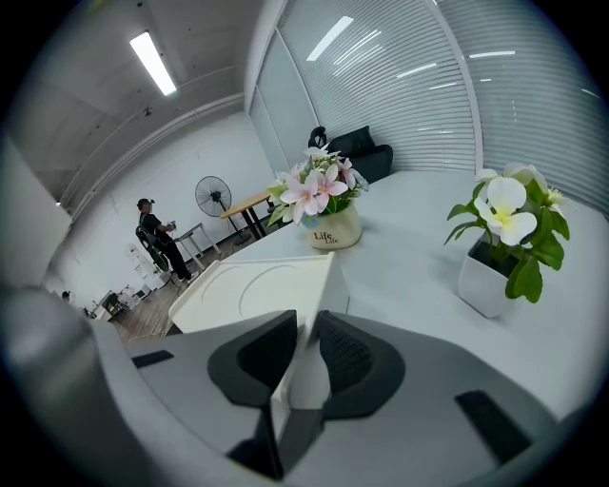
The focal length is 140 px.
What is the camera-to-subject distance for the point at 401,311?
144 millimetres

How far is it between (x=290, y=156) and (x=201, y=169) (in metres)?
2.05

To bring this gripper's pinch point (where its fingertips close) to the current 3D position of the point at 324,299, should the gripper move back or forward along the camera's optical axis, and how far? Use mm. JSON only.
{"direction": "forward", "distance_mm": 22}

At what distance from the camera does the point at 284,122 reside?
1477mm

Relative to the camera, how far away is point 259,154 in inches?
107.50

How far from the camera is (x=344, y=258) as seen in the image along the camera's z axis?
0.26m

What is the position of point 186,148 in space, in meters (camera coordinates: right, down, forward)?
(-2.487, -1.902, 2.100)

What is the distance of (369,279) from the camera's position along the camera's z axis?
0.20m

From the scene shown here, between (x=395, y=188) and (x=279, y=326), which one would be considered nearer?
(x=279, y=326)

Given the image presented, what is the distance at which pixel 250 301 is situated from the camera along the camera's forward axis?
0.486 ft

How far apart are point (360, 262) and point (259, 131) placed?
3230 mm

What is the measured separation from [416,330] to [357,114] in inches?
42.70

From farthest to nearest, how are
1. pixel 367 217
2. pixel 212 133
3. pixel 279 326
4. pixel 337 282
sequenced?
pixel 212 133
pixel 367 217
pixel 337 282
pixel 279 326

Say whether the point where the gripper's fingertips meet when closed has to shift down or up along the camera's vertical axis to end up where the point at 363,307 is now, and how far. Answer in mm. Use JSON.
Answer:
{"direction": "down", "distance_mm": 32}

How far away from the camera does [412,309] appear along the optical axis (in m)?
0.14

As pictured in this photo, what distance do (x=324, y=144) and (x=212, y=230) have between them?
2.94 m

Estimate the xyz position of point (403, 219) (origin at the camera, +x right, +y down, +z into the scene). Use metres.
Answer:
(0.222, -0.052, 0.295)

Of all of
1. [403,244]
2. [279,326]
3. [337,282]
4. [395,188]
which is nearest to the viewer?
[279,326]

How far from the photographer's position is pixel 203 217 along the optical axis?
105.67 inches

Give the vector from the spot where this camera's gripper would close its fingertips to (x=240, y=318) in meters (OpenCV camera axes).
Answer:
(-0.065, 0.028, 0.028)

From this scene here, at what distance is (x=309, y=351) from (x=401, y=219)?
328 mm

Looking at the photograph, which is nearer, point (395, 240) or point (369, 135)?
point (395, 240)

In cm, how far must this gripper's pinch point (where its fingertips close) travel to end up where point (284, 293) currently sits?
3.9

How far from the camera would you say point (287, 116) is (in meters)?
1.34

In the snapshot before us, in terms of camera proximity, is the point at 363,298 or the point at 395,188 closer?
the point at 363,298

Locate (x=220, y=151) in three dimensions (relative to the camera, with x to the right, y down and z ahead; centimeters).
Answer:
(-180.6, -186.2, 241.2)

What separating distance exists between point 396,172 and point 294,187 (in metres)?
0.74
